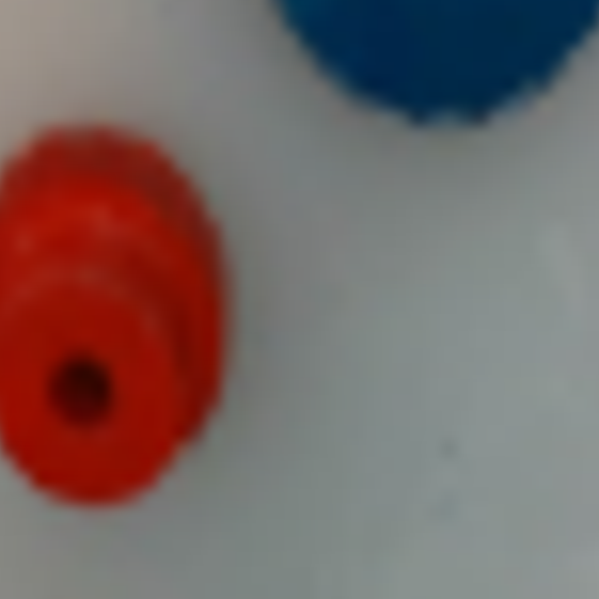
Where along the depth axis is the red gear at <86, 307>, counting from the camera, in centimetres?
About 29.7 centimetres from the camera.

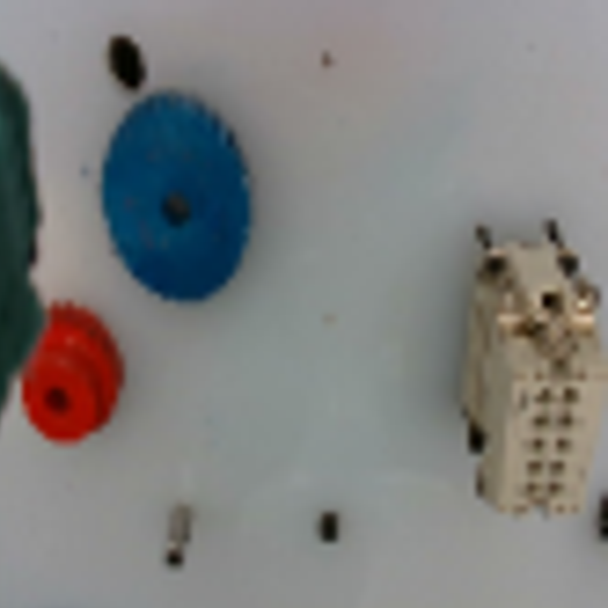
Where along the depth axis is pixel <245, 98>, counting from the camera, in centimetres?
About 27.5 centimetres from the camera.

